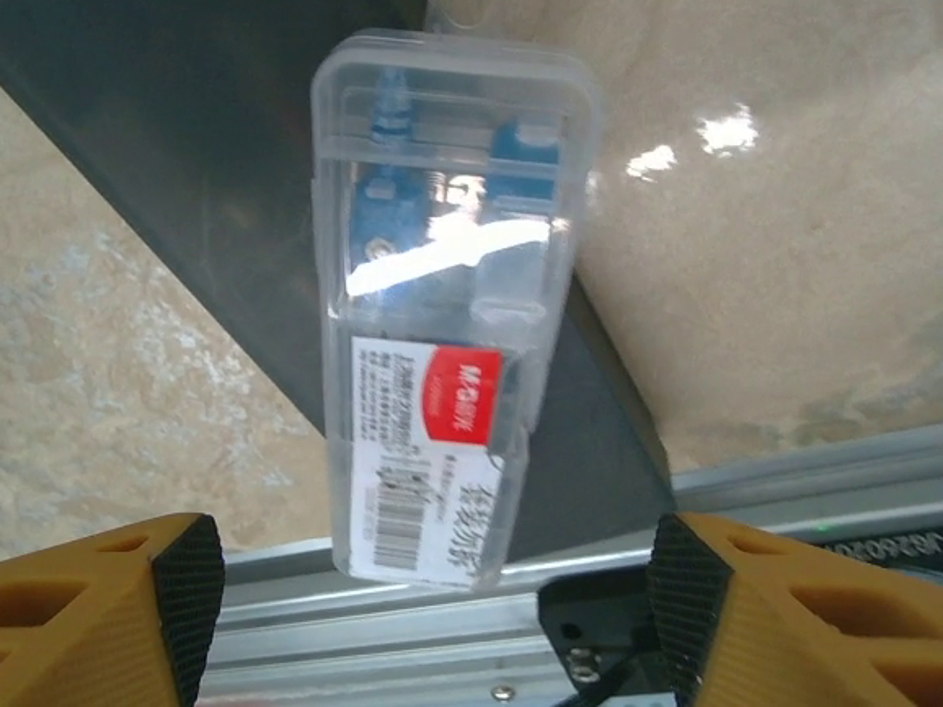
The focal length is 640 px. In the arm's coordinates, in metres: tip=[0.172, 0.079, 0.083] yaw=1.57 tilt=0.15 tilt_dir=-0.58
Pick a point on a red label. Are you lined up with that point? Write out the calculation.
Red label: at (462, 394)
Where the gripper would land: (457, 413)
Offset right in the picture ~ 0.001 m
Offset up in the picture ~ 0.004 m
Picture right, in the arm's axes = (cos(yaw), sin(yaw)) = (cos(1.57), sin(1.57)) = (0.001, 1.000)
Picture up, in the arm's axes = (-sin(yaw), cos(yaw)) = (-1.000, 0.001)
Move = offset right * picture right + offset up * picture up = 0.001 * (0.001, 1.000) + 0.004 * (-1.000, 0.001) = (-0.004, 0.001) m
Goal = tip + move = (0.172, 0.079) + (-0.004, 0.001) = (0.168, 0.080) m
Distance to move = sqrt((-0.004)**2 + 0.001**2) = 0.004 m
Lined up (within 0.02 m)? 0.004 < 0.02, so yes
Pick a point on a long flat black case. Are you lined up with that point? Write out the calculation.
Long flat black case: at (191, 121)
Where the gripper would land: (457, 413)
Offset right in the picture ~ -0.047 m
Offset up in the picture ~ 0.049 m
Picture right, in the arm's axes = (cos(yaw), sin(yaw)) = (cos(1.57), sin(1.57)) = (0.001, 1.000)
Picture up, in the arm's axes = (-sin(yaw), cos(yaw)) = (-1.000, 0.001)
Move = offset right * picture right + offset up * picture up = -0.047 * (0.001, 1.000) + 0.049 * (-1.000, 0.001) = (-0.049, -0.047) m
Goal = tip + move = (0.172, 0.079) + (-0.049, -0.047) = (0.123, 0.032) m
Distance to move = sqrt((-0.049)**2 + (-0.047)**2) = 0.068 m
Lined up (within 0.02 m)? 0.068 >= 0.02, so no
